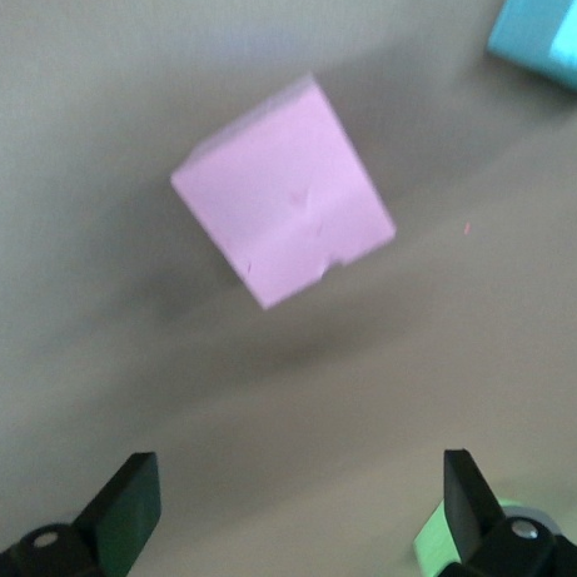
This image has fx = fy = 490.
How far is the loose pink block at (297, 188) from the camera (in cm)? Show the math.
Real size: about 6.0 cm
Edges: (213, 239), (356, 154)
Size in pixels = sqrt((356 - 213)^2 + (239 - 154)^2) = 166 px
Distance = focal length * real size / size in pixels = 490 * 6.0 / 166 = 17.7 cm
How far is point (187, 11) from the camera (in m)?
0.191
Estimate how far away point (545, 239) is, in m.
0.255
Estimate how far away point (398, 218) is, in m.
0.241
